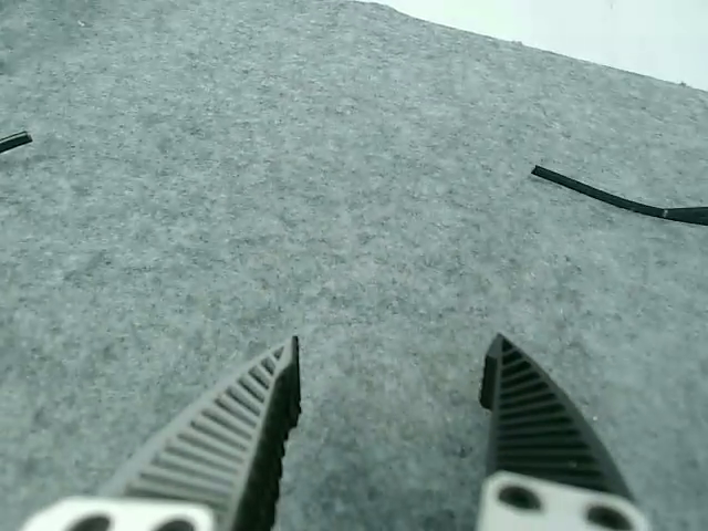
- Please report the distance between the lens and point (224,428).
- roughly 0.089 m
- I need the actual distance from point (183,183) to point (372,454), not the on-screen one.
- roughly 0.136 m
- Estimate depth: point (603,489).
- roughly 0.075 m
